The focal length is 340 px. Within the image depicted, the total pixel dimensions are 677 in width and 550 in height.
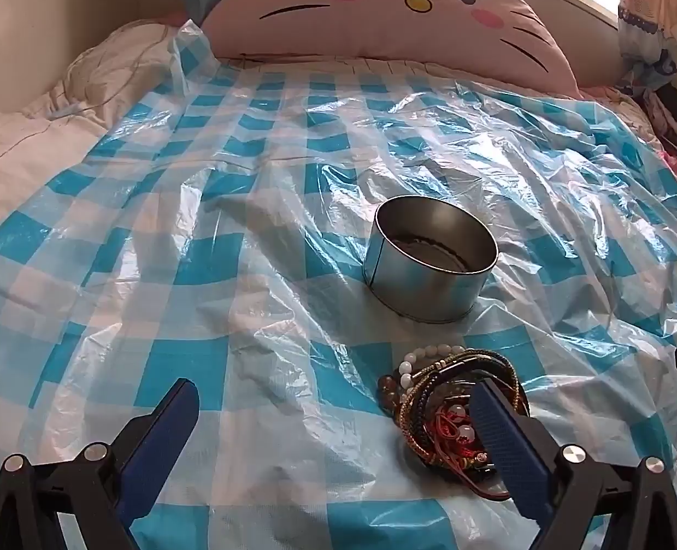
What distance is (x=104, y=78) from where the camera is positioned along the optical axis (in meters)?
0.471

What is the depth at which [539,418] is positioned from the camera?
6.93 inches

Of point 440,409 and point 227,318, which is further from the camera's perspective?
point 227,318

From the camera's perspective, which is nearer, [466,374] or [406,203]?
[466,374]

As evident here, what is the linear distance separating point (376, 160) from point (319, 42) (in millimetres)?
595

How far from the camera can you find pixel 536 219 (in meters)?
0.314

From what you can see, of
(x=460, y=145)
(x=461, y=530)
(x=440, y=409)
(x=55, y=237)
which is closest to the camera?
(x=461, y=530)

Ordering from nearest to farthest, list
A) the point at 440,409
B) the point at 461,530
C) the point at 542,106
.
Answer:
the point at 461,530, the point at 440,409, the point at 542,106

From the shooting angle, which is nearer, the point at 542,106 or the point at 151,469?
the point at 151,469

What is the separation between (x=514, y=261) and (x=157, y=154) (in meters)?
0.436

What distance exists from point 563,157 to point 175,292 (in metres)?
0.635

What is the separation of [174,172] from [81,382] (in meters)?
0.254

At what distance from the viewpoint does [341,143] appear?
0.419 meters

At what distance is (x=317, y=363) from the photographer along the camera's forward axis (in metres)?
0.198

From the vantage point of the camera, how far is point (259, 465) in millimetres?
136

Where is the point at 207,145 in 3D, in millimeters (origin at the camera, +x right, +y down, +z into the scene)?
(-172, -173, 399)

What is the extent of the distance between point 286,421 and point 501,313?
183 millimetres

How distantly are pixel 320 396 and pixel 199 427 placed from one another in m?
0.070

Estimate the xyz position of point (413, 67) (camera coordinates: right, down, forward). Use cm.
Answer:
(19.5, -53.5, 73.4)

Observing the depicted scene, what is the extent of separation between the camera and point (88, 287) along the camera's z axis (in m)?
0.209

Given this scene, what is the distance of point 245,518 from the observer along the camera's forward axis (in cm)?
11.7

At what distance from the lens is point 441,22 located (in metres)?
0.666

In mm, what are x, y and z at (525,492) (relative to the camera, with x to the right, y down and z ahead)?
(48, 54, 62)
